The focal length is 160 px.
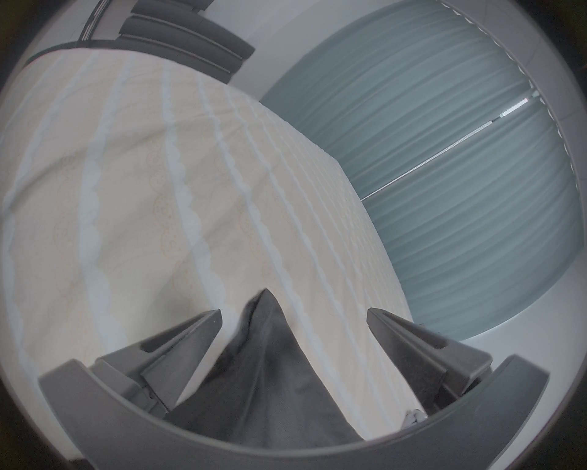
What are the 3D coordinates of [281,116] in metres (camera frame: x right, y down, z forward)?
(-0.121, -1.258, 1.446)

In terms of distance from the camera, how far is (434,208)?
0.95 meters

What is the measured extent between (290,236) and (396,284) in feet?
2.70

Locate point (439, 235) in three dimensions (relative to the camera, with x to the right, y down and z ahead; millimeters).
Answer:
(1133, 7, 956)

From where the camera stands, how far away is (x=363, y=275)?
1.235 feet

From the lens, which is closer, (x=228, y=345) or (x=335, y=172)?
(x=228, y=345)

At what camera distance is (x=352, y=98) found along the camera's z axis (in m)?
1.07

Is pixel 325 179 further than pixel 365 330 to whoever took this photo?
Yes

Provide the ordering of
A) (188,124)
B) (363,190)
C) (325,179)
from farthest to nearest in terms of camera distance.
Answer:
1. (363,190)
2. (325,179)
3. (188,124)

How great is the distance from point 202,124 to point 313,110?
5.052 feet

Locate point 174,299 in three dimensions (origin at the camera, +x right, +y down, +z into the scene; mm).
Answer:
(-78, 43, 85)

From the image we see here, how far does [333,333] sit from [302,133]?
163.0 centimetres

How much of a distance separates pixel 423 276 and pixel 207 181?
1537mm

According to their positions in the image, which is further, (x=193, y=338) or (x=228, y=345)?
(x=228, y=345)

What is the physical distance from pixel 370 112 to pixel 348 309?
1.49 m

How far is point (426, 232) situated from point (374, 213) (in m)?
0.45

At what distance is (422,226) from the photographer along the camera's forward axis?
3.351ft

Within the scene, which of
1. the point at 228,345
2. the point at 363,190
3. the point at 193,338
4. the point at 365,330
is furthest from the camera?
the point at 363,190

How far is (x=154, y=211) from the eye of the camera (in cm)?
9.6

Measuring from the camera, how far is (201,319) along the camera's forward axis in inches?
2.90

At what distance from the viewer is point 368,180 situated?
117.7cm

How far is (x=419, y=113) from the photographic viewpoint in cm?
83.2

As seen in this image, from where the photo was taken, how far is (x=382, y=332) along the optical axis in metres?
0.07
